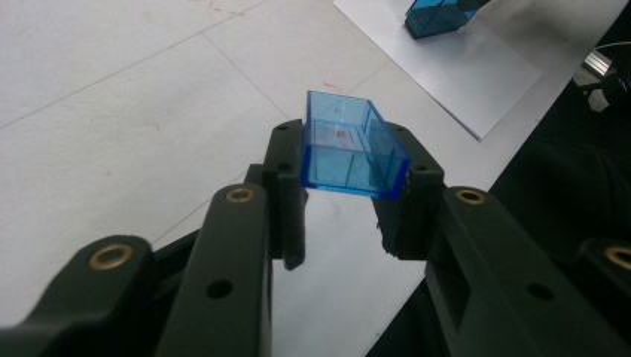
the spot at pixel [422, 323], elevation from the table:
0.000 m.
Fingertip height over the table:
0.071 m.
